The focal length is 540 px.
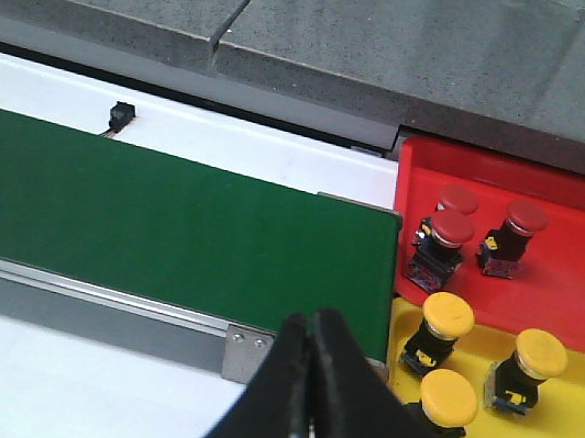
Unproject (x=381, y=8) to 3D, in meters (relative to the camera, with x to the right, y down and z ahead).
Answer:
(0.120, -0.286, 0.728)

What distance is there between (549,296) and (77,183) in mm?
440

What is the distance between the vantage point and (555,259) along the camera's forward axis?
0.561m

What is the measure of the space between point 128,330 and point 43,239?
0.095m

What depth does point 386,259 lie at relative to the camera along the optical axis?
0.433 meters

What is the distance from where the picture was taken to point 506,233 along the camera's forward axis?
497mm

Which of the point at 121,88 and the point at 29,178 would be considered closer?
the point at 29,178

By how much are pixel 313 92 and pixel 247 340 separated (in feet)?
1.060

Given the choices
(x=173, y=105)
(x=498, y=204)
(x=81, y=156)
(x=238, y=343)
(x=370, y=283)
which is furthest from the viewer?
(x=173, y=105)

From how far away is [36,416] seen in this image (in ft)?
1.233

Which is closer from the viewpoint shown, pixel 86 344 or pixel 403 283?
pixel 86 344

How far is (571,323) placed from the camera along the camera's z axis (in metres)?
0.502

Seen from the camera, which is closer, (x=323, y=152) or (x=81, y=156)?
(x=81, y=156)

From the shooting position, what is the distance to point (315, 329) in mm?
103

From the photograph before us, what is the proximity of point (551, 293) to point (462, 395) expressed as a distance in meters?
0.232

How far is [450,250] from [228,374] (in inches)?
8.39

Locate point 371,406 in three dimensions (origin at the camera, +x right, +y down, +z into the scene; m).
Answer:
(0.011, 0.027, 0.077)

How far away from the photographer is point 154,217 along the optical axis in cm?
42.4

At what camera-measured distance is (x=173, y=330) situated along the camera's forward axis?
437mm

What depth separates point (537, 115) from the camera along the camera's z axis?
0.584 m

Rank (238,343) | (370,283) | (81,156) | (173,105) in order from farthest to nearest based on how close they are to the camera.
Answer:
(173,105) > (81,156) > (370,283) > (238,343)

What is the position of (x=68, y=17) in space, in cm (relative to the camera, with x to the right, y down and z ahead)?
(-24.8, -22.5, 61.0)

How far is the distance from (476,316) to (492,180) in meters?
0.230
